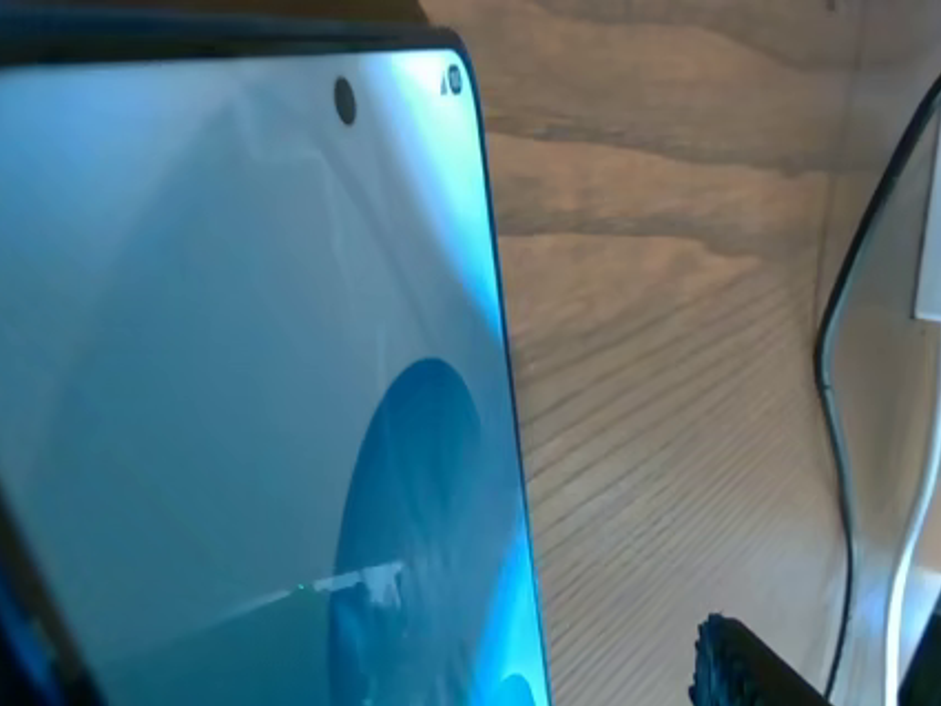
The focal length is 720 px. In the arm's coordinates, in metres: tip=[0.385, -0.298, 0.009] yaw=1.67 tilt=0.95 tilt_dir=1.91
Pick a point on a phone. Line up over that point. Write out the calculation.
Phone: pixel (171, 341)
Where the gripper would land: (464, 623)
Offset right in the picture ≈ -0.038 m
Offset up in the picture ≈ 0.046 m
Picture right, in the arm's axes = (cos(yaw), sin(yaw)) = (cos(1.67), sin(1.67)) = (-0.099, 0.995)
Picture up, in the arm's axes = (-sin(yaw), cos(yaw)) = (-0.995, -0.099)
Move = offset right × picture right + offset up × picture up = -0.038 × (-0.099, 0.995) + 0.046 × (-0.995, -0.099) = (-0.042, -0.042) m
Goal = tip + move = (0.385, -0.298) + (-0.042, -0.042) = (0.343, -0.340) m
Length of the move = √((-0.042)² + (-0.042)²) = 0.059 m
Already lined up (within 0.02 m)? 0.059 ≥ 0.02, so no
